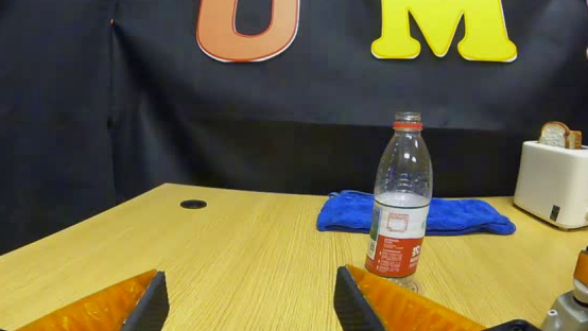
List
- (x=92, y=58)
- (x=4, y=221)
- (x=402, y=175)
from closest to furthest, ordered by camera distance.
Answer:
1. (x=402, y=175)
2. (x=4, y=221)
3. (x=92, y=58)

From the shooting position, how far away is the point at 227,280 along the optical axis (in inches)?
14.34

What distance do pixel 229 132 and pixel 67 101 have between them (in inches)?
16.64

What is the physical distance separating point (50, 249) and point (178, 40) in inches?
25.11

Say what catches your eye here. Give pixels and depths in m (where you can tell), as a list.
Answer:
- teapot (573,315)
- table (239,299): 0.325 m

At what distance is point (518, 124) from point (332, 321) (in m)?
0.622

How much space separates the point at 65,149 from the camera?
0.694 meters

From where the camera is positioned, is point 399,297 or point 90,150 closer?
point 399,297

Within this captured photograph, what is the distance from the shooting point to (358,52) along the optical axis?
2.241 ft

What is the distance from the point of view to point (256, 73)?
73.9cm

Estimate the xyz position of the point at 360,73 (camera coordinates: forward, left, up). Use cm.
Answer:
(68.4, -14.4, 21.7)

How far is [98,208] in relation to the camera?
78.1 centimetres

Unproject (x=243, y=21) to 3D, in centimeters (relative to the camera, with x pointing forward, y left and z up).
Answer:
(73.7, 11.5, 38.9)

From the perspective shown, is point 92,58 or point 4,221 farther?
point 92,58

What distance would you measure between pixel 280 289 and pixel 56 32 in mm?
818

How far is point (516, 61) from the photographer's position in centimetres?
60.3

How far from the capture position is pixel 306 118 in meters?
0.718

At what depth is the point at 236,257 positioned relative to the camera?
0.428 metres
